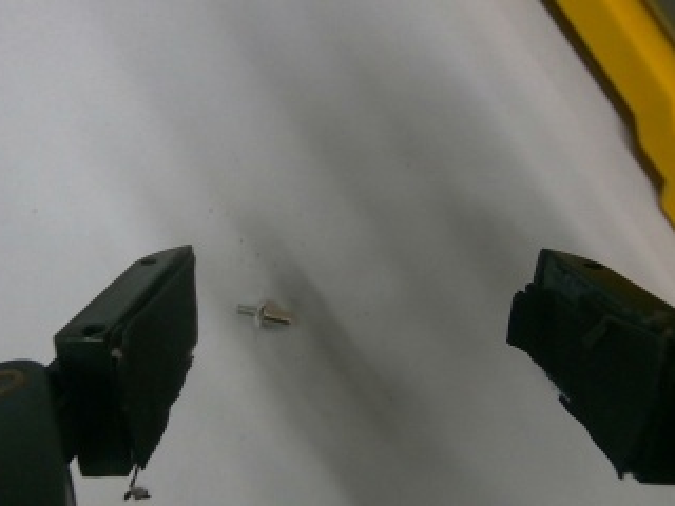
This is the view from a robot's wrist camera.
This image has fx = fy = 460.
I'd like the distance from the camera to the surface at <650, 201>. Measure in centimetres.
~17.1 cm
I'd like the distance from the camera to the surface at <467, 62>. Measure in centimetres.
~16.3 cm
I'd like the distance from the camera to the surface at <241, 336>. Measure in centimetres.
~14.6 cm
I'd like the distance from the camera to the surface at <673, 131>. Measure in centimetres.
~14.9 cm
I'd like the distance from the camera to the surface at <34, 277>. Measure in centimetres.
~13.7 cm
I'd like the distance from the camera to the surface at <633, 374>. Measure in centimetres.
~6.9 cm
